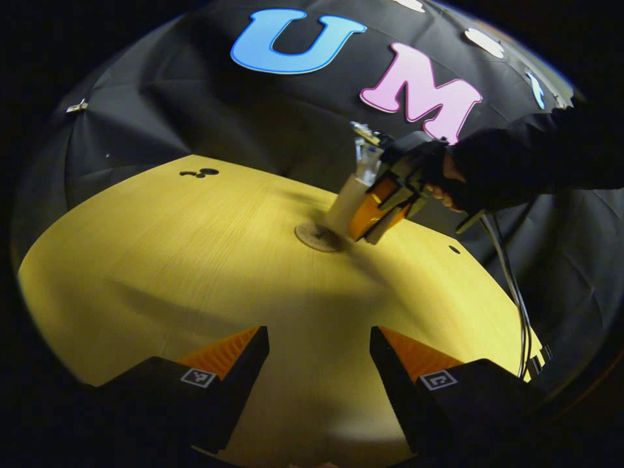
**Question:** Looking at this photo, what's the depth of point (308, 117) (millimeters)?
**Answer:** I'd say 474 millimeters.

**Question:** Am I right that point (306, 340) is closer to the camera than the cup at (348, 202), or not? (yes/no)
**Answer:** yes

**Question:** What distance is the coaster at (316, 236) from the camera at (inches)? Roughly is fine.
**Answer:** Somewhere near 15 inches.

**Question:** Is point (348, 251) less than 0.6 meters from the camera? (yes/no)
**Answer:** yes

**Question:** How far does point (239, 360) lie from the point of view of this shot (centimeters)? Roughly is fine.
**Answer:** 9 centimeters or so.

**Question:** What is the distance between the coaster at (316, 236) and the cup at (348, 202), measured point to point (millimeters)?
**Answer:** Around 89 millimeters, point to point.

